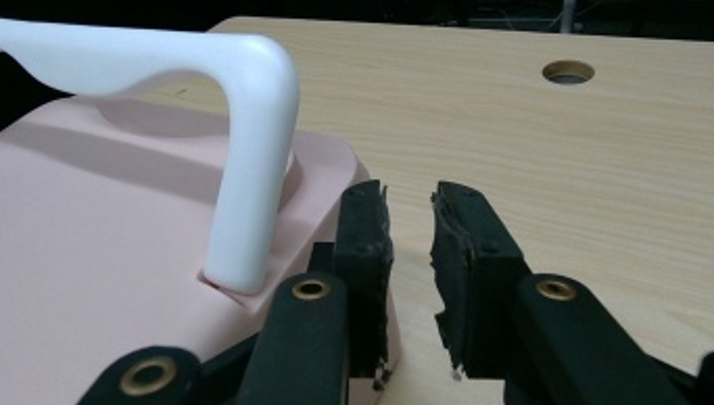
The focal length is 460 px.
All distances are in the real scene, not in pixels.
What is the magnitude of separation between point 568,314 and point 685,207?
31.5 cm

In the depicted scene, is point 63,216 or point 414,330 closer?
point 63,216

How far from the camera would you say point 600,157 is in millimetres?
358

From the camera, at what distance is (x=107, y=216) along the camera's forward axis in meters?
0.174

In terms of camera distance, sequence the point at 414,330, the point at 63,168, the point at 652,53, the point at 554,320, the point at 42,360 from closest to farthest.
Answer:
the point at 554,320 < the point at 42,360 < the point at 63,168 < the point at 414,330 < the point at 652,53

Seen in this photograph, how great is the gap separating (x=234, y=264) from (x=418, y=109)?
350 mm

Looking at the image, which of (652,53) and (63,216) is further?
(652,53)

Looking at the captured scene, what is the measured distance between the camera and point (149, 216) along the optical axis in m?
0.170

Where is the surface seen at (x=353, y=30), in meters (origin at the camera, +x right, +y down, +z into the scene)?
(-0.004, -0.238, 0.620)

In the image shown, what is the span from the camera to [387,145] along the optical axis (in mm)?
420

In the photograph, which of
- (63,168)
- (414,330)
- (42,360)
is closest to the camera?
(42,360)

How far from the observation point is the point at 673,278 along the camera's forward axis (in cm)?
27.2

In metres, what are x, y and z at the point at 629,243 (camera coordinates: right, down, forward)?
(0.181, 0.027, 0.295)

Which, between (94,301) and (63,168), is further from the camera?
(63,168)

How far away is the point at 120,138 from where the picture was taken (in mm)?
208

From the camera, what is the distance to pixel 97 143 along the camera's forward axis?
0.688 feet

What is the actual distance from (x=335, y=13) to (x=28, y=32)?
5.765 ft

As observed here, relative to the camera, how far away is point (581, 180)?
13.52 inches

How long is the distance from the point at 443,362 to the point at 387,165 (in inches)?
7.30

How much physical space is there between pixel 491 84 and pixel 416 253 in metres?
0.232

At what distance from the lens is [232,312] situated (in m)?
0.134

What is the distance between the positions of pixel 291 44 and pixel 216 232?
1.763 ft

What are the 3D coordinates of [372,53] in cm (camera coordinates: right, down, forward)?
(2.0, -18.6, 55.8)
